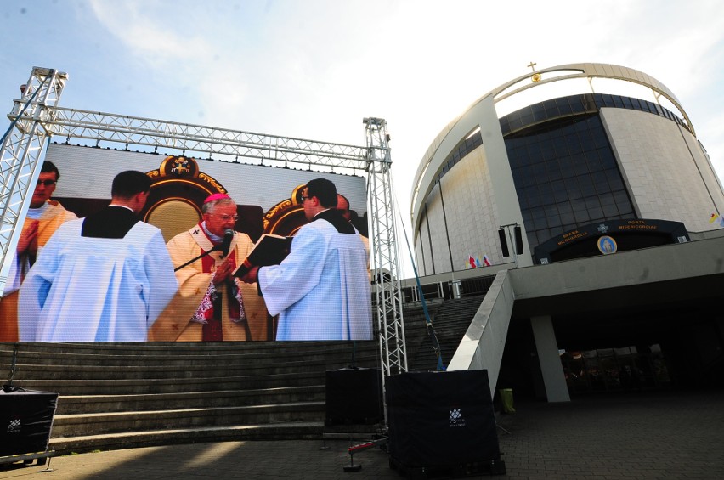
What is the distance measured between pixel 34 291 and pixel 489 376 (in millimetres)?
12788

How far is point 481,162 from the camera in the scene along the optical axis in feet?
95.3

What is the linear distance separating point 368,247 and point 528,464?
377 inches

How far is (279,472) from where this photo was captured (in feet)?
20.8

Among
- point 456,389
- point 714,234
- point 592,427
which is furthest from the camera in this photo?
point 714,234

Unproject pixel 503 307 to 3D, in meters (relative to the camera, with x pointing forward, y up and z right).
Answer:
(12.92, -2.26, 4.77)

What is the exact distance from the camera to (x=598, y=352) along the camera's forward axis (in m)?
25.8

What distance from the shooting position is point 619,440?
729 cm

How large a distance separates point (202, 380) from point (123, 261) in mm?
4519

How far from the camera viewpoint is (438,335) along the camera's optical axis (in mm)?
13742

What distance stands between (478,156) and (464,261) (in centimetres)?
807

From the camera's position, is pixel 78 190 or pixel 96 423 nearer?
pixel 96 423

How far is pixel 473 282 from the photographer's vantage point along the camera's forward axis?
21.3m

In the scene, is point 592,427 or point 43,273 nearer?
point 592,427

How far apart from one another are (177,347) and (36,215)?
20.6 feet

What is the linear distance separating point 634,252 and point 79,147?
19971mm

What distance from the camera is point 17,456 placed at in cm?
704

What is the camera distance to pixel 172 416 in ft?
34.9

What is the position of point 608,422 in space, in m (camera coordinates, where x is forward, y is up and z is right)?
(9.70, -4.62, 6.22)

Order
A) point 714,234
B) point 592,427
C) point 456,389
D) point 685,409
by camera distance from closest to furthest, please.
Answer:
point 456,389
point 592,427
point 685,409
point 714,234

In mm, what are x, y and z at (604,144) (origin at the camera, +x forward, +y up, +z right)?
(25500, 6329, 16133)

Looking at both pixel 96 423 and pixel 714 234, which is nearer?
pixel 96 423

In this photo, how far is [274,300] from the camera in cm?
1318
